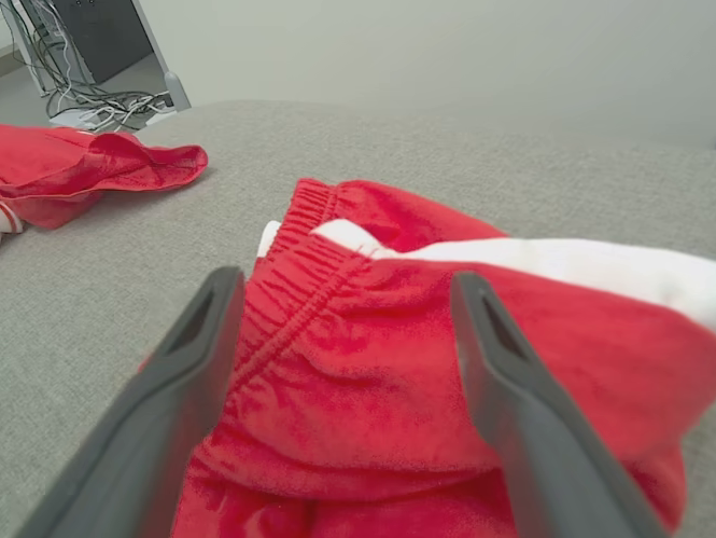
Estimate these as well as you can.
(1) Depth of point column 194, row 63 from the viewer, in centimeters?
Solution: I'd estimate 98.8 centimeters.
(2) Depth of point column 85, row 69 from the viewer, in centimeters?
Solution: I'd estimate 177.1 centimeters.
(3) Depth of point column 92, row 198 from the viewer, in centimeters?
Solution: I'd estimate 36.1 centimeters.
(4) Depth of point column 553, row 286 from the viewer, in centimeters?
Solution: I'd estimate 12.0 centimeters.
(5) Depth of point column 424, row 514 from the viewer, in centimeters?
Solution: I'd estimate 11.6 centimeters.
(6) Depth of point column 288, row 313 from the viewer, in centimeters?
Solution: I'd estimate 12.3 centimeters.
